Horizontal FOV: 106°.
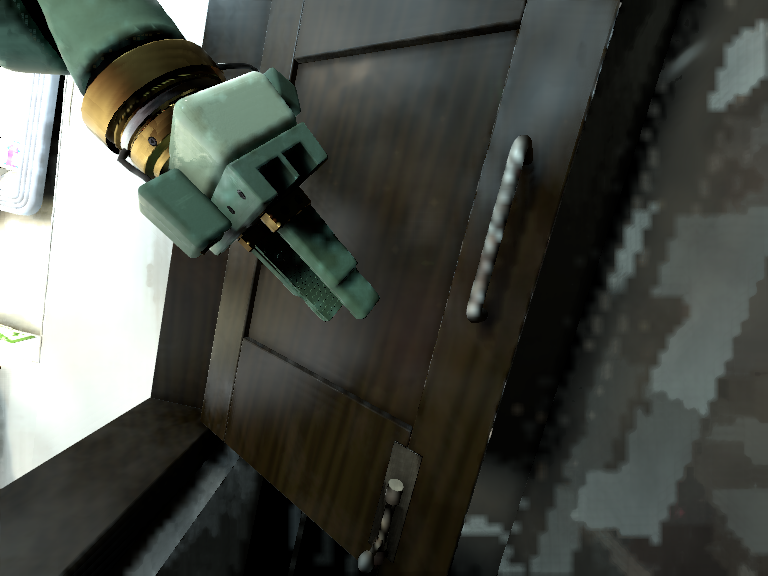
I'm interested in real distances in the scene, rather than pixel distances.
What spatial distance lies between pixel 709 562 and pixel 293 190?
29.18 inches

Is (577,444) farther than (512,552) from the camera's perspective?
No

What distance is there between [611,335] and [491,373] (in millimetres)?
646

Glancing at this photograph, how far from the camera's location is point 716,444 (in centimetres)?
44.4

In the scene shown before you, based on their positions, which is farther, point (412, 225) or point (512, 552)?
point (512, 552)

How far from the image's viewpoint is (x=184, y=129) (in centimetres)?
11.3

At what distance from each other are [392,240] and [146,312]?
23.49 inches

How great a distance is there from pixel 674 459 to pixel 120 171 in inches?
44.76

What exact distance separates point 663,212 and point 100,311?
1.20 metres

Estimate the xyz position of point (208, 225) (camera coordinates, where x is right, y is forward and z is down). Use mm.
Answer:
(-88, 144, -31)

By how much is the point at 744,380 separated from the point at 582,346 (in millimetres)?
333

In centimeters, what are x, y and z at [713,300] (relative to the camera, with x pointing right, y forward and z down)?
(56.2, 49.2, 2.1)

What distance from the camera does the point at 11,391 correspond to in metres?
0.61

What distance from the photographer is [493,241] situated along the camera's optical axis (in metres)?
0.18

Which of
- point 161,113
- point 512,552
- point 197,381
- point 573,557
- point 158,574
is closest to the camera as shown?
point 161,113

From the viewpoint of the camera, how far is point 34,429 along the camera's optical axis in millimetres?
624

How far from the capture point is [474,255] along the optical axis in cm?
23.0

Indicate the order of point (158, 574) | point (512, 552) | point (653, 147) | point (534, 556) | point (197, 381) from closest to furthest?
point (158, 574), point (197, 381), point (653, 147), point (534, 556), point (512, 552)

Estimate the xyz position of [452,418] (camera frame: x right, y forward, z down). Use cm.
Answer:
(5.6, 23.7, 10.7)

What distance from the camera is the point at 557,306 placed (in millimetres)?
791

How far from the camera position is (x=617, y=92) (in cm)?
72.5

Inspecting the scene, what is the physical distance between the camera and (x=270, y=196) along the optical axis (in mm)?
125
